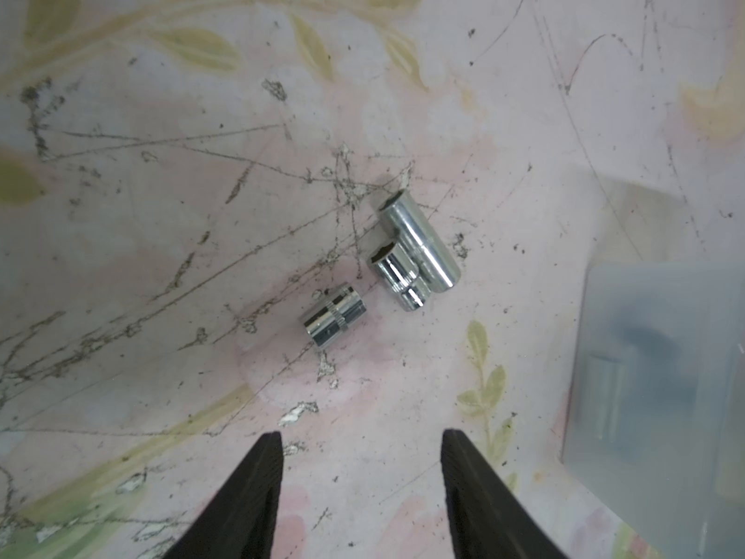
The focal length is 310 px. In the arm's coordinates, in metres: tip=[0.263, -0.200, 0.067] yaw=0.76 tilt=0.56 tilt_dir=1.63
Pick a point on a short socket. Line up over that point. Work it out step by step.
Short socket: pixel (394, 264)
Spot straight below the gripper: (318, 384)
Gap right in the picture ≈ 0.030 m
Gap up in the picture ≈ 0.052 m
Picture right, in the arm's axes = (cos(yaw), sin(yaw)) = (cos(0.76), sin(0.76)) = (0.725, 0.689)
Picture up, in the arm's axes = (-sin(yaw), cos(yaw)) = (-0.689, 0.725)
Move = gap right × picture right + gap up × picture up = 0.030 × (0.725, 0.689) + 0.052 × (-0.689, 0.725) = (-0.014, 0.058) m
Target = tip + move = (0.263, -0.200) + (-0.014, 0.058) = (0.249, -0.142) m
Length of the move = √((-0.014)² + 0.058²) = 0.060 m
Lined up to begin with (within 0.02 m)? 0.060 ≥ 0.02, so no
